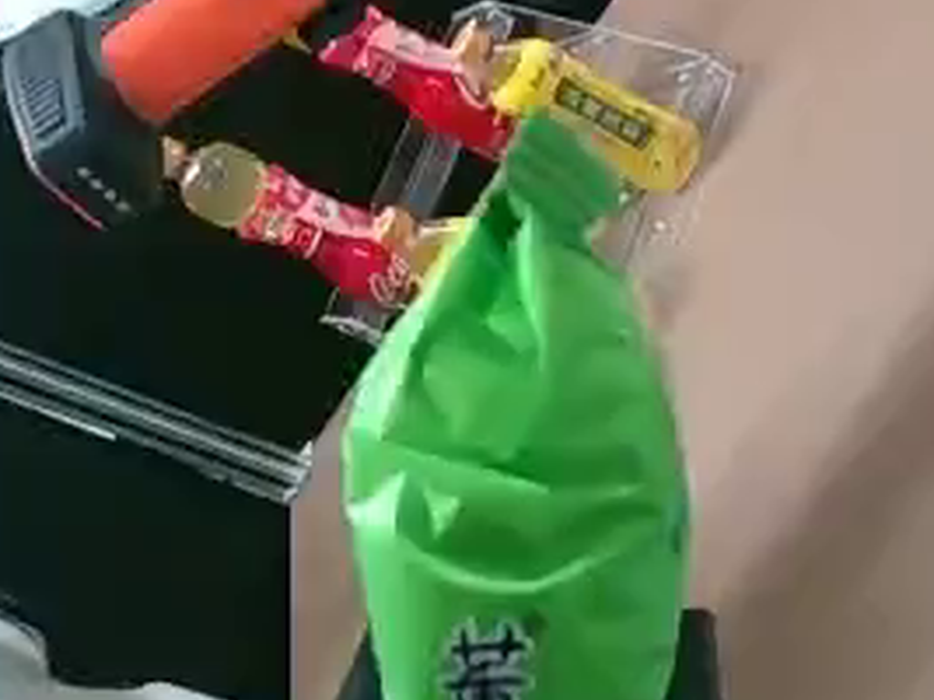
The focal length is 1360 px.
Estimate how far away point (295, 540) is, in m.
1.517
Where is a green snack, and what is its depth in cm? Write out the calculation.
Pixel: (515, 453)
Edges: (362, 572), (683, 572)
Size in pixels = 683 - 362 = 321 px
Real size ≈ 2.9 cm
Distance from the camera = focal length * real size / size in pixels = 1360 * 2.9 / 321 = 12.3 cm
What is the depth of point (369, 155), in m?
1.354
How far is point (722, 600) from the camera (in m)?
0.840
